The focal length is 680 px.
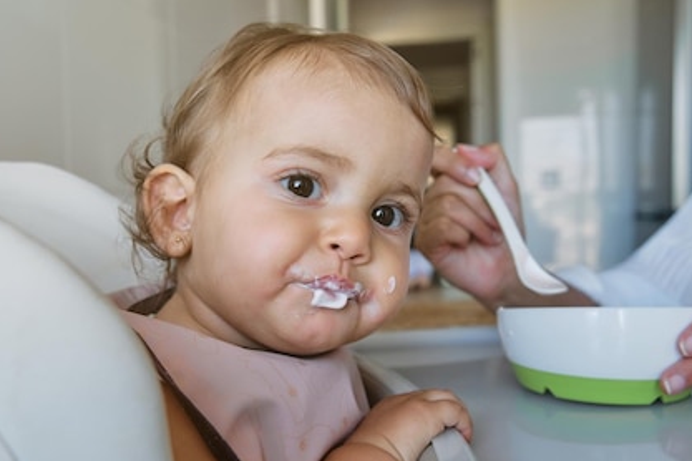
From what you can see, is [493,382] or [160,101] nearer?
[493,382]

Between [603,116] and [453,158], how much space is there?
2774 millimetres

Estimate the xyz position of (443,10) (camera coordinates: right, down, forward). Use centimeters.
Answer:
(67, -150, 475)

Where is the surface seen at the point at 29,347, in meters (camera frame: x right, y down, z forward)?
(-0.09, 0.03, 0.20)

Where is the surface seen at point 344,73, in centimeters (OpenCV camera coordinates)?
(0, -11, 48)

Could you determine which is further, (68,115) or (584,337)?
(68,115)

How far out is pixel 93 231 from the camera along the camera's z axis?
0.56m

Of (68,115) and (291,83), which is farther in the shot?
(68,115)

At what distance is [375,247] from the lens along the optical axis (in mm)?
479

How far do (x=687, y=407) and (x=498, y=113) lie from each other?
3013 millimetres

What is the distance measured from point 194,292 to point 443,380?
11.0 inches

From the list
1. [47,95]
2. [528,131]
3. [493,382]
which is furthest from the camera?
[528,131]

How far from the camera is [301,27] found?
1.87 feet

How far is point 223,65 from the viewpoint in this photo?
0.51 metres

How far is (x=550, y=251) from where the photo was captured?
3341 millimetres

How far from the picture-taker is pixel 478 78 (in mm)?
4673

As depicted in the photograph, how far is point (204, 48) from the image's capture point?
1410 millimetres

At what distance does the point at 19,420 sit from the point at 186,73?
1179 millimetres

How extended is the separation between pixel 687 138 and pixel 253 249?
8.00 feet

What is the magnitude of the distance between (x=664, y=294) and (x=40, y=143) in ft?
2.78

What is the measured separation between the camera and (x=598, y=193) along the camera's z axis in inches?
130

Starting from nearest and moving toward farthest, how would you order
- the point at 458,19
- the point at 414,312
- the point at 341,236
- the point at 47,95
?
the point at 341,236 < the point at 47,95 < the point at 414,312 < the point at 458,19

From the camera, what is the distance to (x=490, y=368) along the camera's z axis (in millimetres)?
712
